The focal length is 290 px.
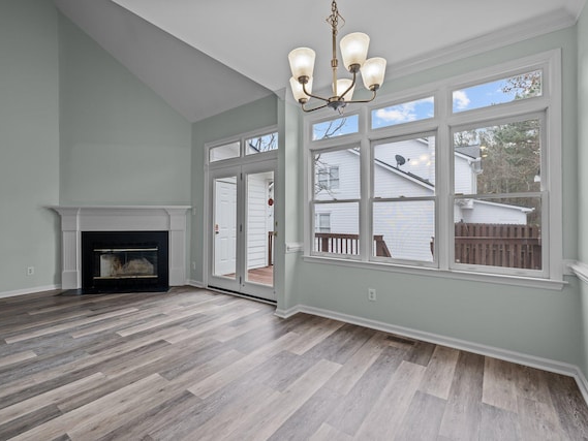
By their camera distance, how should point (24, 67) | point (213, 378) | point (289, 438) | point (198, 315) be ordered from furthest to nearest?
point (24, 67), point (198, 315), point (213, 378), point (289, 438)

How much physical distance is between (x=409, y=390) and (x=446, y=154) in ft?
6.98

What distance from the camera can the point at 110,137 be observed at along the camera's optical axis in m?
4.79

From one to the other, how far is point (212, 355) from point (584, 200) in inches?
125

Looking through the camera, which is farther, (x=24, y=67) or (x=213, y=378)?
(x=24, y=67)

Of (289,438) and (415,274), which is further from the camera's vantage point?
(415,274)

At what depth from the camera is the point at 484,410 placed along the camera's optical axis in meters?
1.90

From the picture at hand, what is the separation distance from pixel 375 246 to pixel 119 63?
202 inches

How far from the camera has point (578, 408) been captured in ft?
6.33

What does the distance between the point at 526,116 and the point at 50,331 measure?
5.06 metres

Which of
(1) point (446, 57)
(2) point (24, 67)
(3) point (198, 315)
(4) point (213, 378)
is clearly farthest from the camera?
(2) point (24, 67)

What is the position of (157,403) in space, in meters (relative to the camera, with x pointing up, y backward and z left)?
(-1.22, -1.90, 0.91)

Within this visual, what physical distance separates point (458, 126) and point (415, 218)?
97 cm

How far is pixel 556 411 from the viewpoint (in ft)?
6.22

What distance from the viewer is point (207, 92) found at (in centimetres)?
452

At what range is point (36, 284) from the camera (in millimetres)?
4419

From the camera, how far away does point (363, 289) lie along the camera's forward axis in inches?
131

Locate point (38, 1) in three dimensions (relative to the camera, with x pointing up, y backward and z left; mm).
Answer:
(3419, -4398, 3986)

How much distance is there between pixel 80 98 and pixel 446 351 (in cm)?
620

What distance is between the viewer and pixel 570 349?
7.60ft

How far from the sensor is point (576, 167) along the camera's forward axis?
228 centimetres

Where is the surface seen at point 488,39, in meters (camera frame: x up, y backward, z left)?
(1.59, -2.57, -1.70)

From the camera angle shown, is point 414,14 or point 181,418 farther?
point 414,14
